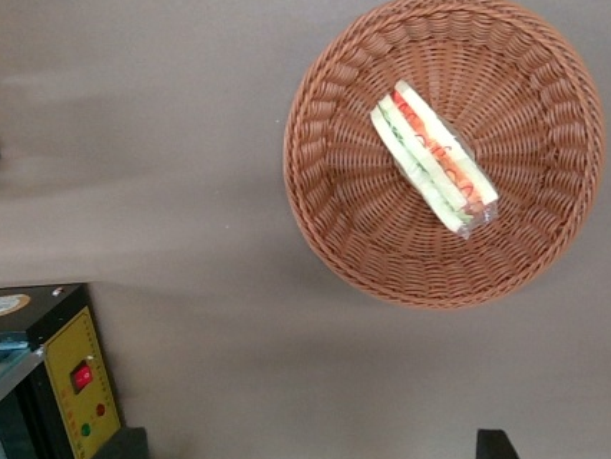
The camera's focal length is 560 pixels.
Operator: Project the fingertip-to-sandwich vector onto the approach axis: how long is it? Reply in plain English.
Robot: About 32.8 cm, forward only.
Operator: Straight-line distance, gripper fingertips to the round reddish-brown wicker basket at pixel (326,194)? Reply in plain English.
Robot: About 41.1 cm from the round reddish-brown wicker basket.
Operator: Lateral offset, tool tip to the sandwich? Reply in plain English.
Robot: Maybe 7.8 cm to the right.
